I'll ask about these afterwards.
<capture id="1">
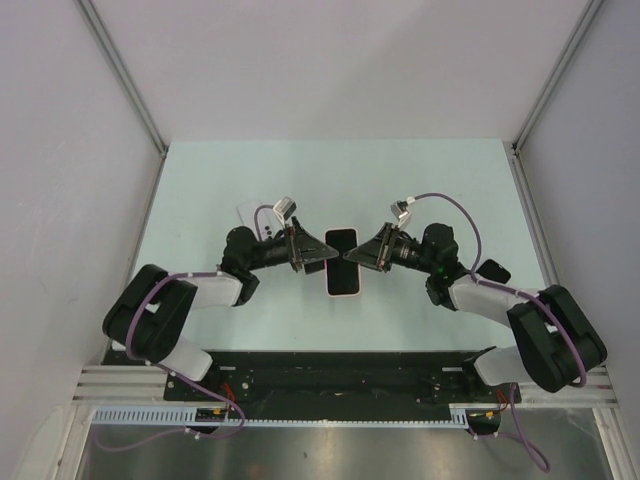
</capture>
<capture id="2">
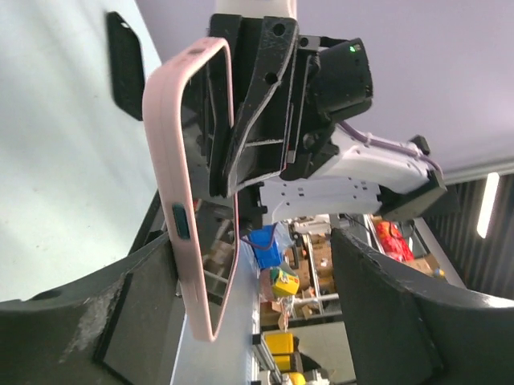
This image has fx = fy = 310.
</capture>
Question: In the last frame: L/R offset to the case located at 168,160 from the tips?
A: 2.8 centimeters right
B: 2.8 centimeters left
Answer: B

